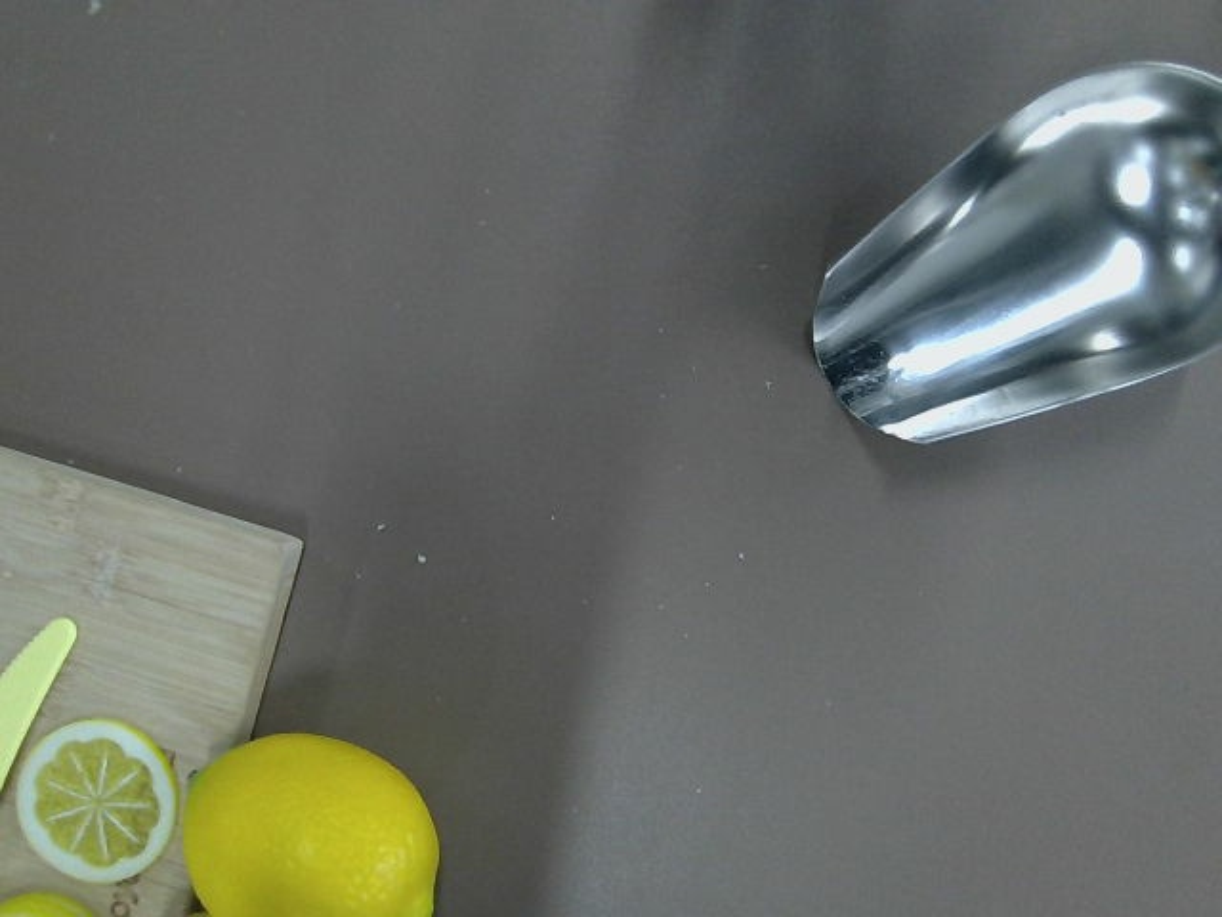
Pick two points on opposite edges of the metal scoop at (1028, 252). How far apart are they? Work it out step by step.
True size ≈ 9.2 cm
Opposite edges: (991, 133), (1075, 399)
Size in the image = √((1075 − 991)² + (399 − 133)²) = 279 px
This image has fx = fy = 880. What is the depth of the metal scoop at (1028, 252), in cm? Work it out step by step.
Distance = focal length × true size / size in the image = 880 × 9.2 / 279 = 29.0 cm
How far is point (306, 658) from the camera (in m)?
0.335
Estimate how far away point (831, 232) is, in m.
0.324
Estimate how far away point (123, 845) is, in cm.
31.4
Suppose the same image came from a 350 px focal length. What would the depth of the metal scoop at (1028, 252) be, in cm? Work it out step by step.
Distance = focal length × true size / size in the image = 350 × 9.2 / 279 = 11.5 cm
